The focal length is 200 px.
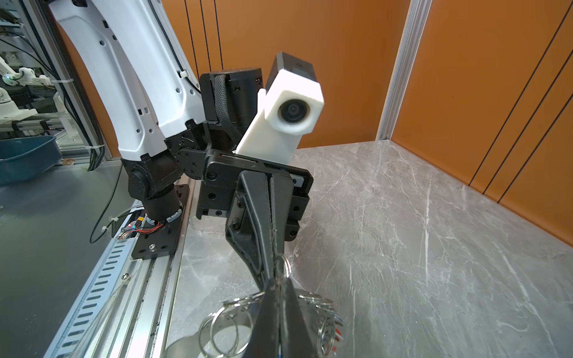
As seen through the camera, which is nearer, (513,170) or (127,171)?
(127,171)

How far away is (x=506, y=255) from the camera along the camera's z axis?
0.361 meters

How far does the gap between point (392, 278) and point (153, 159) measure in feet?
1.406

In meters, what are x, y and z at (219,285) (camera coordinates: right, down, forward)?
(-0.092, 0.163, 0.311)

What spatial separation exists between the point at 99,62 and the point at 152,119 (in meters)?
0.087

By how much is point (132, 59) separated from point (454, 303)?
0.530m

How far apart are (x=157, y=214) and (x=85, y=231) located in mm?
151

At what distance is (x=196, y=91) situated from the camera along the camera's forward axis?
26.0cm

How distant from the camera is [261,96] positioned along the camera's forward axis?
0.159 metres

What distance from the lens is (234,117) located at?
0.725ft

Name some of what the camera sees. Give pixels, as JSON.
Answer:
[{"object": "plate", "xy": [235, 310]}]

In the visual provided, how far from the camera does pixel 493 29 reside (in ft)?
1.587

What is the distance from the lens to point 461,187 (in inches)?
21.02

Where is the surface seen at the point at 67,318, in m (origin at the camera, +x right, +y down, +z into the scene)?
(-0.285, 0.185, 0.271)

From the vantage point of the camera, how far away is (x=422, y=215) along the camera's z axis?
1.454 ft

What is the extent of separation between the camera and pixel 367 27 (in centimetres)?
64.8

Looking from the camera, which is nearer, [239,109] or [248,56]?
[239,109]

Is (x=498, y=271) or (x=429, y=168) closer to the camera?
(x=498, y=271)
